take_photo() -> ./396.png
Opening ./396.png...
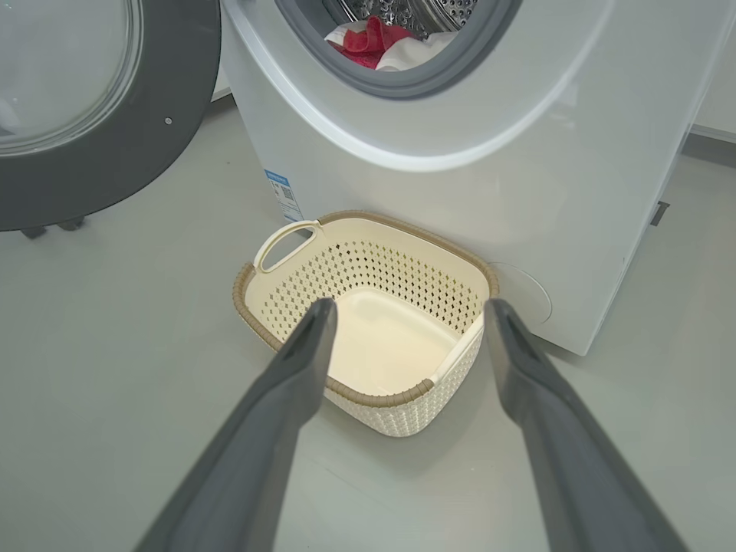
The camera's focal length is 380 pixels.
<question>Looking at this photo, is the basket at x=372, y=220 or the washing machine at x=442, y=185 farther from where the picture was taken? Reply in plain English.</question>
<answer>the basket</answer>
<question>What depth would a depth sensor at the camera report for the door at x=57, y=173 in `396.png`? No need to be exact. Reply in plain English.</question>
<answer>Looks like 17 in.</answer>
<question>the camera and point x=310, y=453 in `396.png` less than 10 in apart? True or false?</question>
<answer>false</answer>
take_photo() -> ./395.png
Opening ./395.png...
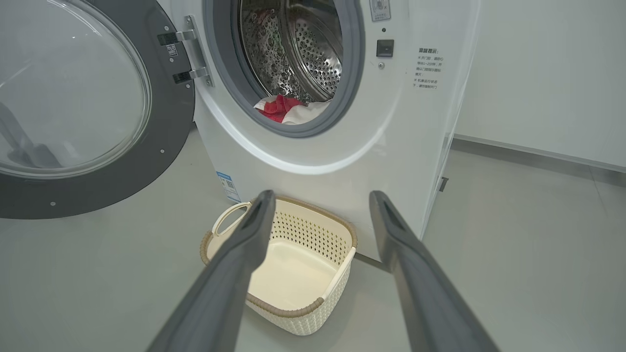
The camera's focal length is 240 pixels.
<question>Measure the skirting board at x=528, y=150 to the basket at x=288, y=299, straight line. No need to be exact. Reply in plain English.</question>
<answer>~35 in</answer>
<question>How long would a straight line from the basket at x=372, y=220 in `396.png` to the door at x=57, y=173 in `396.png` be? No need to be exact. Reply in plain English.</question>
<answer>The distance is about 14 in.</answer>
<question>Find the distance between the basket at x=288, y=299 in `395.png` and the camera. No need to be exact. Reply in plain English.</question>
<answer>The camera is 20 in from the basket at x=288, y=299 in `395.png`.</answer>
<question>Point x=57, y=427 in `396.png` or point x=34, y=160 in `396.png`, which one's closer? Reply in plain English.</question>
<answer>It looks like point x=34, y=160 in `396.png` is nearer.</answer>
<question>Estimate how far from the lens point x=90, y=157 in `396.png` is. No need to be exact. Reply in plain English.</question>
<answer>It's 17 in away.</answer>
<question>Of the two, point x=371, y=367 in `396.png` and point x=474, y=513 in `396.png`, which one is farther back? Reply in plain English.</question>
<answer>Point x=371, y=367 in `396.png` is further.</answer>
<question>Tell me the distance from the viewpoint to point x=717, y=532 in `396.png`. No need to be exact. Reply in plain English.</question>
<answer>Its depth is about 12 in.</answer>
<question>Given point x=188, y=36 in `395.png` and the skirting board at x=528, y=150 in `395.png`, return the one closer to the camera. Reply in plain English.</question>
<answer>I'd say point x=188, y=36 in `395.png`.</answer>
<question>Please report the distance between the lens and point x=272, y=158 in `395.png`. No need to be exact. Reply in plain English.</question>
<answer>About 21 in.</answer>
